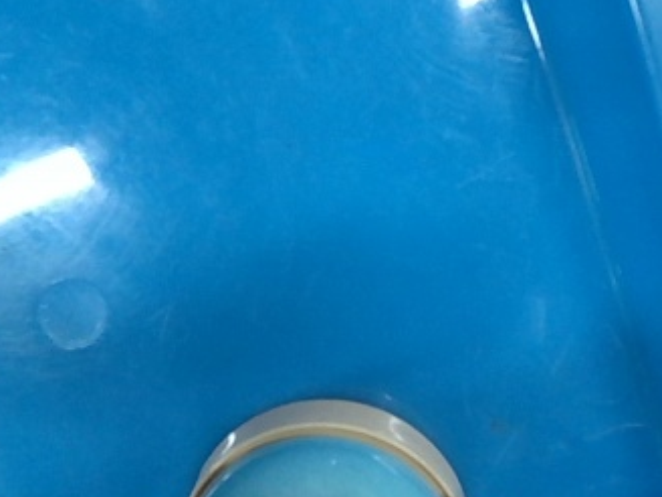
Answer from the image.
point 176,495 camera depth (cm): 18.0
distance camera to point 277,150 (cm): 16.5
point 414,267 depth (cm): 16.7
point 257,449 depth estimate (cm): 15.5
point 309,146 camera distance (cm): 16.4
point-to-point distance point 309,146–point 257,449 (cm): 6.3
